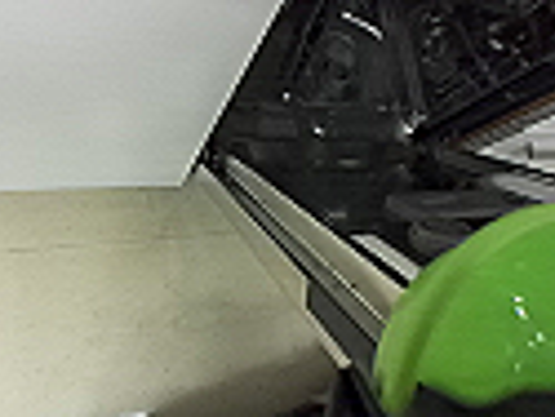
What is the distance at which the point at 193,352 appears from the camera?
90.8 cm

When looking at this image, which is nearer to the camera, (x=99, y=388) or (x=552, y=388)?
(x=552, y=388)

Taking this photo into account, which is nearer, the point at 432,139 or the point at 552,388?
the point at 552,388

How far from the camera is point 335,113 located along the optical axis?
3.235ft

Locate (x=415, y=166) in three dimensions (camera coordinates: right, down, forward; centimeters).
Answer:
(33.4, -10.2, 96.1)

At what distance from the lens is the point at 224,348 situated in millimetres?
932

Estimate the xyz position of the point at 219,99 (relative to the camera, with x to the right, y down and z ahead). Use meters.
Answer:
(-0.089, -0.170, 0.636)

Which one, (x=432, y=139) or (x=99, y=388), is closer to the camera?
(x=99, y=388)

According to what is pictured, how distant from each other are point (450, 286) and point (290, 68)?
906 millimetres

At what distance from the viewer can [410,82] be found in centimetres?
100.0

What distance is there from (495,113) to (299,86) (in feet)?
1.430

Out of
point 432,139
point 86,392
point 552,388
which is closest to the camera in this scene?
point 552,388

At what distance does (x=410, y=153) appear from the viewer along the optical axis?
3.293 ft

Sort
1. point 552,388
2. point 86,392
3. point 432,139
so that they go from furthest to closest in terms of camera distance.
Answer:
point 432,139 > point 86,392 > point 552,388

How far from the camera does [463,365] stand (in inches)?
5.42

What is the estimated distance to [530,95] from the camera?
2.431ft

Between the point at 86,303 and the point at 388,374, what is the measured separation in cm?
86.1

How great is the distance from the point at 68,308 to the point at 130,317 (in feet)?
0.397

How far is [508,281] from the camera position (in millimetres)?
149

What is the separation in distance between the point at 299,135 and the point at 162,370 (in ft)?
1.963

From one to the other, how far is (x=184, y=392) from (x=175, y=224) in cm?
37.3

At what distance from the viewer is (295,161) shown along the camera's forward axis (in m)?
0.893

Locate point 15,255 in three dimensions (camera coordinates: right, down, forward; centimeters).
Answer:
(-52.2, 9.3, 83.1)
